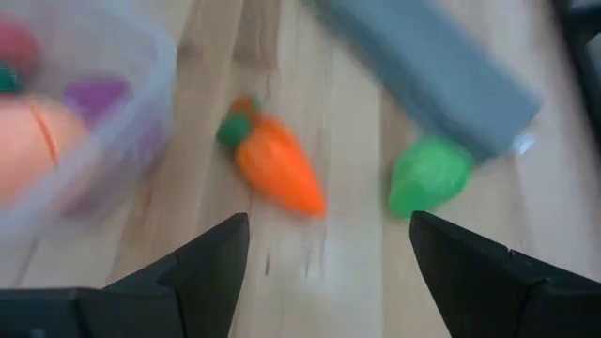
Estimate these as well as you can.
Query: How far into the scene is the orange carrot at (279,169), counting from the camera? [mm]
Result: 192
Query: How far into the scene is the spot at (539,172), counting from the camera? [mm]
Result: 278
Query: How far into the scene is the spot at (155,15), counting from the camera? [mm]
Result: 255
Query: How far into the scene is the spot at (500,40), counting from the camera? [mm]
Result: 335
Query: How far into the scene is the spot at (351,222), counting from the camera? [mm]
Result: 224
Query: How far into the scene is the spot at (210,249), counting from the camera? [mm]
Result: 76
